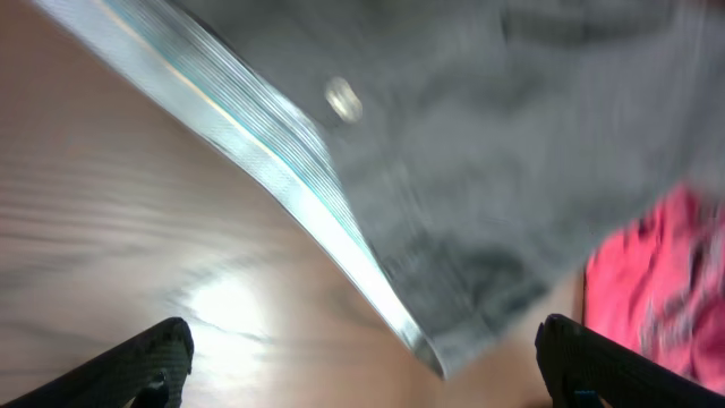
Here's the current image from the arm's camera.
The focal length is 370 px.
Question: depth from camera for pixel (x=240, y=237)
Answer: In this image, the depth of pixel (x=240, y=237) is roughly 9.0 in.

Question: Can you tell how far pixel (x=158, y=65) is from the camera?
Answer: Pixel (x=158, y=65) is at a depth of 7.3 in.

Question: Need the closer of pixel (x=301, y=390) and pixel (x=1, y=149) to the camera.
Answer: Between pixel (x=301, y=390) and pixel (x=1, y=149), the one more in the foreground is pixel (x=1, y=149).

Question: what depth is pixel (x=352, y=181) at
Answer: Seen from the camera, pixel (x=352, y=181) lies at a depth of 9.7 in.

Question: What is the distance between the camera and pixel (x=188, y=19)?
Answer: From the viewpoint of this photo, pixel (x=188, y=19) is 7.2 in away.

